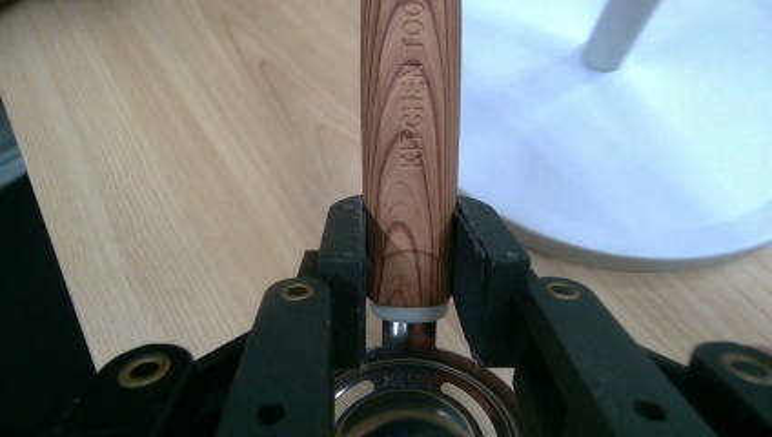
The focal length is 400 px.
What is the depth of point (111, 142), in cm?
19.6
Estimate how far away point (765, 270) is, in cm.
15.0
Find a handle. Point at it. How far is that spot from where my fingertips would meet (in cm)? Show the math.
Where the fingertips would meet: at (416, 241), depth ≈ 11.2 cm
Handle: at (412, 137), depth ≈ 9.1 cm
Ahead = object depth - fingertip depth = 9.1 - 11.2 = -2.1 cm
Right of the fingertips ≈ -0.3 cm
Down from the fingertips ≈ -2.5 cm
Straight-line distance = √(ahead² + right² + down²) = √((-2.1)² + (-0.3)² + (-2.5)²) = 3.3 cm
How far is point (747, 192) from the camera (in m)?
0.155
